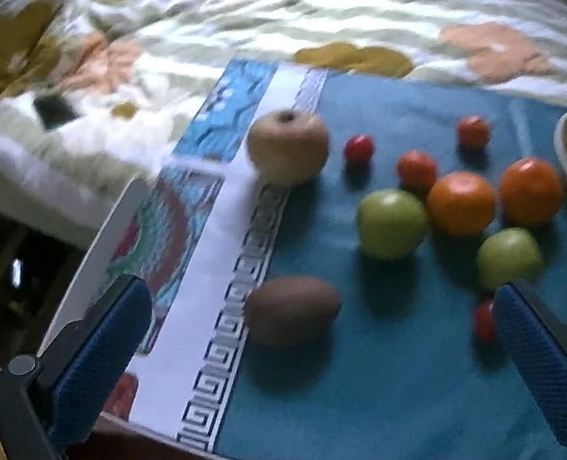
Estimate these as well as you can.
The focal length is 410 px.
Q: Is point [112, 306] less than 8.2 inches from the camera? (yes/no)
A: Yes.
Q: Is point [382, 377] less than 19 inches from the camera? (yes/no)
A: Yes.
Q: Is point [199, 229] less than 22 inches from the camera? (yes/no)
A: Yes.
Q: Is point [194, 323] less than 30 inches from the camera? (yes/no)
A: Yes.
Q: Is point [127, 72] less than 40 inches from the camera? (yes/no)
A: Yes.
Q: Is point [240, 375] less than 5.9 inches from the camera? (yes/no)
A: No.
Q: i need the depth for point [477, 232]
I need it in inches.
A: ~11.8 inches.
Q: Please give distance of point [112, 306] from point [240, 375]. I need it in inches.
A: ~7.5 inches.
